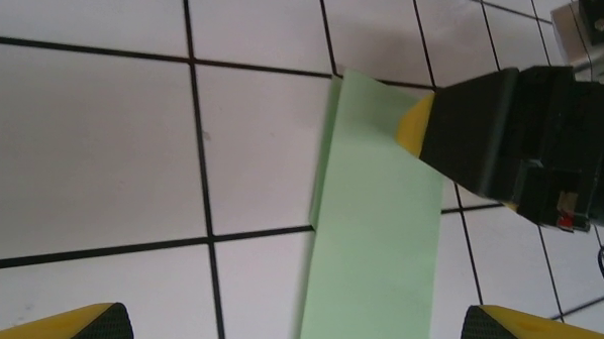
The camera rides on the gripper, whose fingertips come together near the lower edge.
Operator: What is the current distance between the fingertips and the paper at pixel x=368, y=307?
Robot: I'd put it at 6.4in.
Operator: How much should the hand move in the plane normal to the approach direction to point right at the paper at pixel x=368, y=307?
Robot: It's 1.8in right and 4.2in down.
